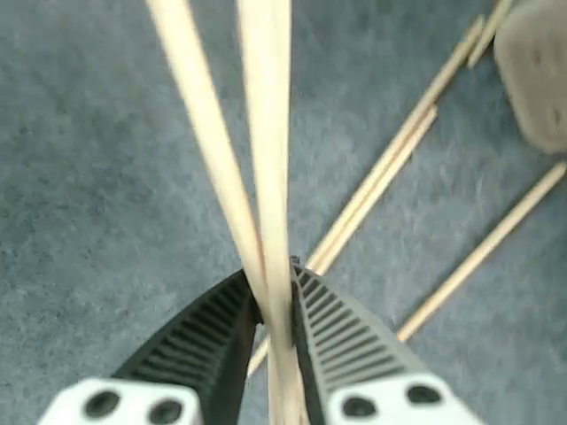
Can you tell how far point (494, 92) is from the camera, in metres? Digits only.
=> 0.206
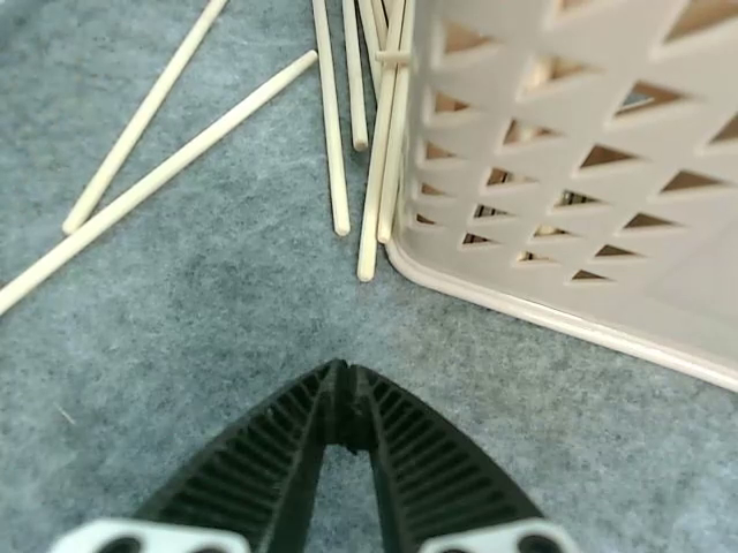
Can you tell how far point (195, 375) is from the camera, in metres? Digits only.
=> 0.159
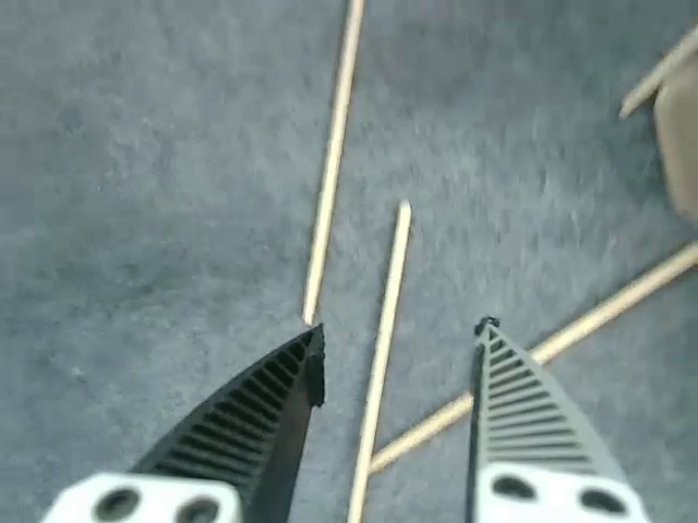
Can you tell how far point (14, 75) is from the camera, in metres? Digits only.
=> 0.302
